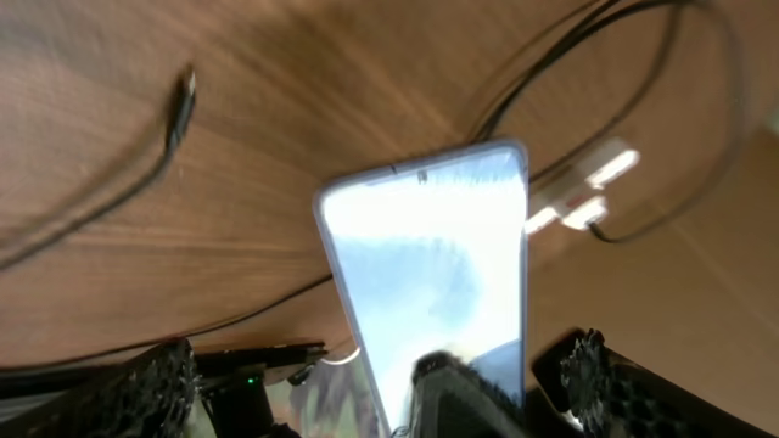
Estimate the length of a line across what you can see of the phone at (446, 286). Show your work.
Real span ≈ 7.3 cm
Endpoints: (346, 311), (524, 268)
Apparent span = √((524 − 346)² + (311 − 268)²) = 183 px
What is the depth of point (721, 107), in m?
0.517
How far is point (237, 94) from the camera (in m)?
0.191
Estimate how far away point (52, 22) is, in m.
0.136
